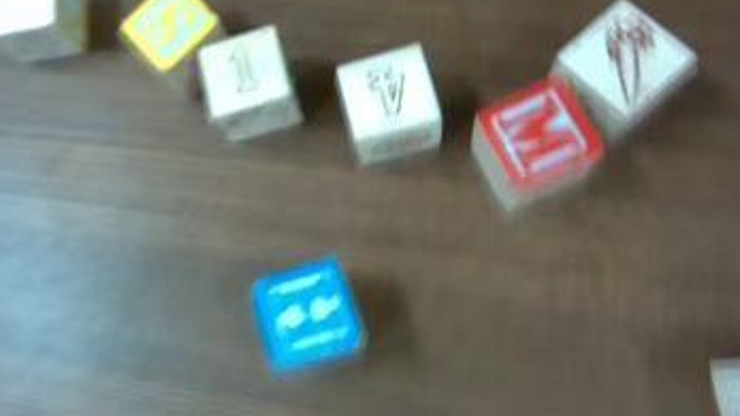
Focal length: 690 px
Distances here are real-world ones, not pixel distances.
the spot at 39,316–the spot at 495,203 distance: 18.3 centimeters
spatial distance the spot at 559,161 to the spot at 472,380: 8.0 centimeters
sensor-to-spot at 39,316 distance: 26.2 centimeters
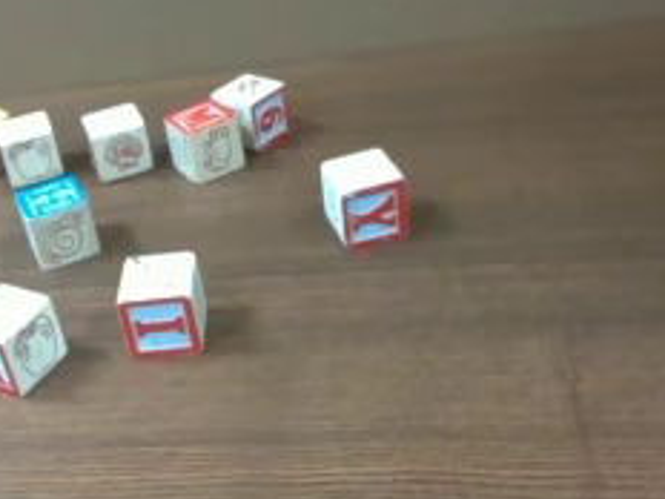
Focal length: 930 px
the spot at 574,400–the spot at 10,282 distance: 25.2 centimeters
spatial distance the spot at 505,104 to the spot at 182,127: 17.5 centimeters
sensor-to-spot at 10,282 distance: 42.3 centimeters
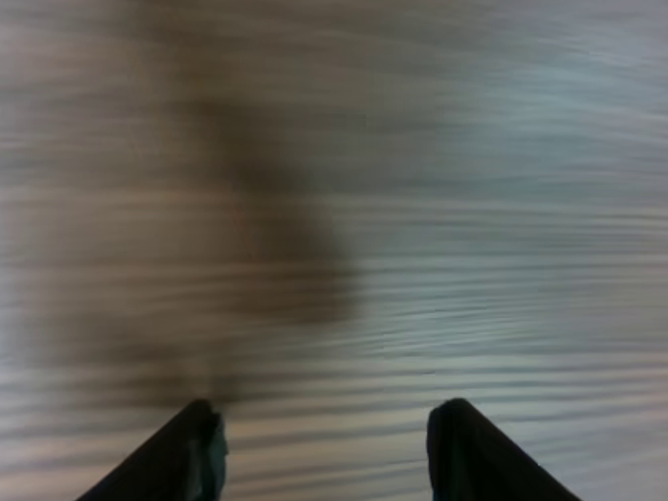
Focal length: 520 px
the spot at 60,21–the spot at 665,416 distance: 19.4 centimeters
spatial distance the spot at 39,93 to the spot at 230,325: 4.8 centimeters
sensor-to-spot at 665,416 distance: 16.8 centimeters
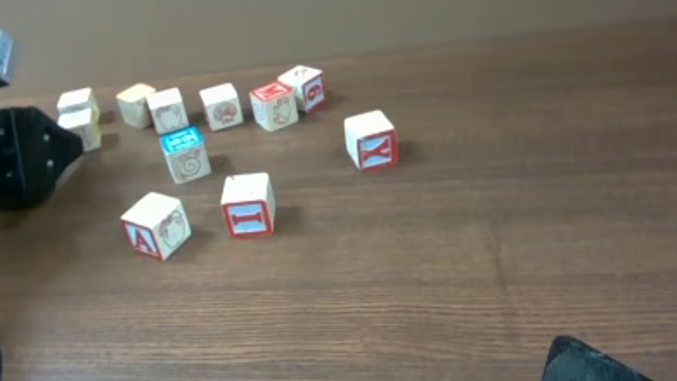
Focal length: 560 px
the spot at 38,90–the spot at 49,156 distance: 24.8 centimeters
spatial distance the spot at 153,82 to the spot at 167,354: 38.3 centimeters
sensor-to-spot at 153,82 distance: 60.0 centimeters
